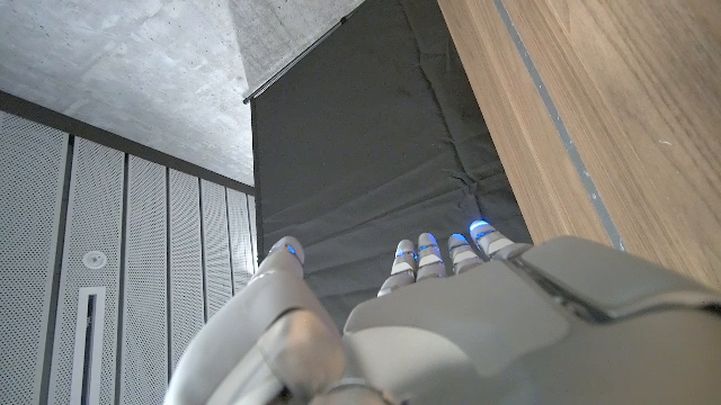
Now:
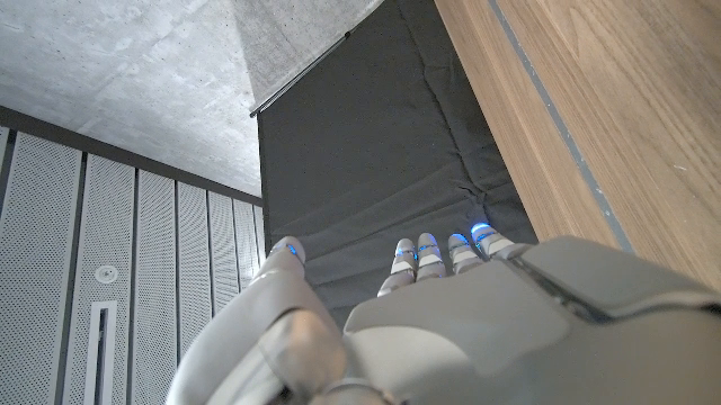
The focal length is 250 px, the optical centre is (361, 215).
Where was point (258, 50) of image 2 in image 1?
[251, 32]
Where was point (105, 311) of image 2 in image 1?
[93, 297]
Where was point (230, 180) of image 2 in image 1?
[223, 168]
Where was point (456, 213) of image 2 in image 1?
[448, 202]
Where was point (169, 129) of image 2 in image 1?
[160, 114]
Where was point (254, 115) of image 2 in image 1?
[247, 101]
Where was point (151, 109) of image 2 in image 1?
[141, 92]
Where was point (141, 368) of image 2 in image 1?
[130, 354]
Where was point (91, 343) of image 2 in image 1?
[79, 329]
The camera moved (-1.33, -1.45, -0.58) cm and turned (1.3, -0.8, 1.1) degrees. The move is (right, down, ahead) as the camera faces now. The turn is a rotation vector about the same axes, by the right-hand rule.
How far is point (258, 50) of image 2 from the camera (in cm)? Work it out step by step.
Match in image 1: (251, 32)
Lens distortion: small, but non-square pixels can throw off triangulation
Depth ≈ 100.4 cm
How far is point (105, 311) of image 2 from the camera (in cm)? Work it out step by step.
Match in image 1: (93, 297)
Lens distortion: small, but non-square pixels can throw off triangulation
Depth ≈ 103.9 cm
